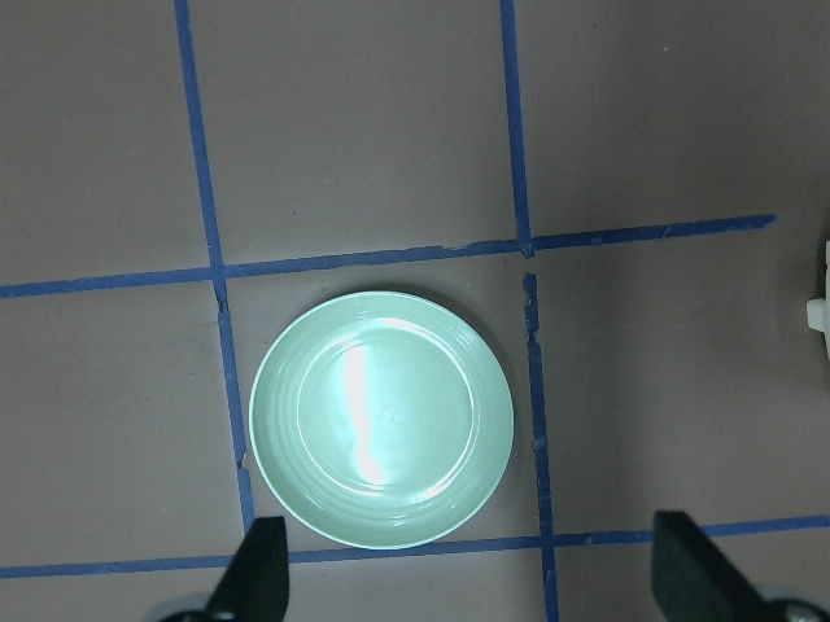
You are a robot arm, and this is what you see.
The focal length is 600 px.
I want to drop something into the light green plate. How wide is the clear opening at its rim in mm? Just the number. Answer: 185
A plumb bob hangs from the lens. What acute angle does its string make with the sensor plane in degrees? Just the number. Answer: 82
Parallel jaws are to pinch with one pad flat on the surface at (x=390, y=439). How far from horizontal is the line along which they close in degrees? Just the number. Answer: 89
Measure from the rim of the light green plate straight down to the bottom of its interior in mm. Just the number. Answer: 12
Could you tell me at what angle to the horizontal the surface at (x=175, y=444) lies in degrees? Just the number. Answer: 0
